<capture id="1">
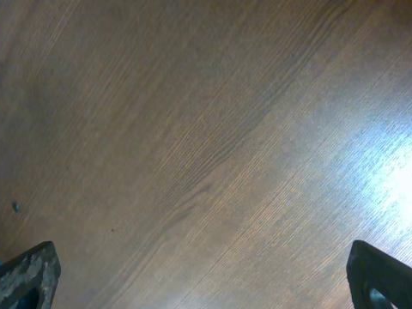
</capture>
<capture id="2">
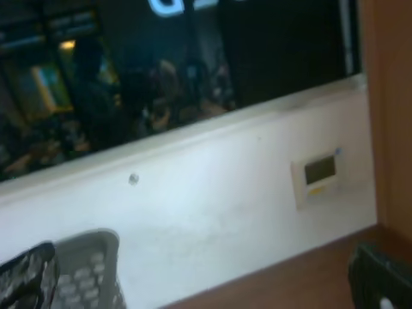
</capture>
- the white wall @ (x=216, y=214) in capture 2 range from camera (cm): 62.6
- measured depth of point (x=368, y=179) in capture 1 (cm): 34.9
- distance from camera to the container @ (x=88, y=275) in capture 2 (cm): 50.5
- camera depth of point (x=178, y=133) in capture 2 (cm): 59.7
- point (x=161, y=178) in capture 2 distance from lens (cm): 57.5
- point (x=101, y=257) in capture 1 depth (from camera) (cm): 39.9
